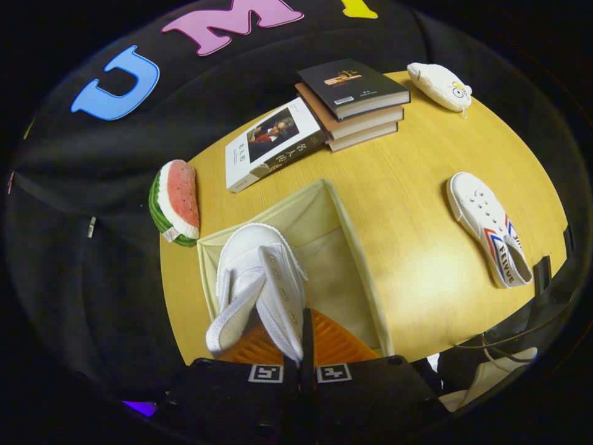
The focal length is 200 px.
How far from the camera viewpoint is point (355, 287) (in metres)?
0.328

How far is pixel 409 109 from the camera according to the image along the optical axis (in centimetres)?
37.7

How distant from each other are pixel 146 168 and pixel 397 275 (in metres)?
0.950

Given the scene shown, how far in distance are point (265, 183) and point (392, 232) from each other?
0.308 m

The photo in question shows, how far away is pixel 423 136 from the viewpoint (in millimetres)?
347

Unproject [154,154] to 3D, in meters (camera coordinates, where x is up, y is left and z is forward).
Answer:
(0.319, 0.564, 0.620)

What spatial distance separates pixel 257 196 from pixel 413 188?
1.116 feet

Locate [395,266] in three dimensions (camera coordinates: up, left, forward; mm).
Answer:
(-85, -171, 313)

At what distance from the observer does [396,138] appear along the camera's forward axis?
37.2cm

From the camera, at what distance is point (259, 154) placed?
430 millimetres

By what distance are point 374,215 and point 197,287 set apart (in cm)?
50.4

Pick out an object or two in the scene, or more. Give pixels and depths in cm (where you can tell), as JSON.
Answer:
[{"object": "white plush toy", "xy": [440, 86]}, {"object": "watermelon-slice toy", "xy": [177, 201], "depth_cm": 49.2}, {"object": "wooden bench", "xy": [424, 204], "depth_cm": 31.6}]

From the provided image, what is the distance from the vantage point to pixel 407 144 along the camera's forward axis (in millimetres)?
358

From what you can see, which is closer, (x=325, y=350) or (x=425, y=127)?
(x=325, y=350)

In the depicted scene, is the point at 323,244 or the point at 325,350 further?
the point at 323,244

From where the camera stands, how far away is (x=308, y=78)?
0.375m

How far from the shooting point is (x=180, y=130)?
1.922 feet

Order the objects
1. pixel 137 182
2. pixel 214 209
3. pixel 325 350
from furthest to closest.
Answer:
pixel 137 182
pixel 214 209
pixel 325 350
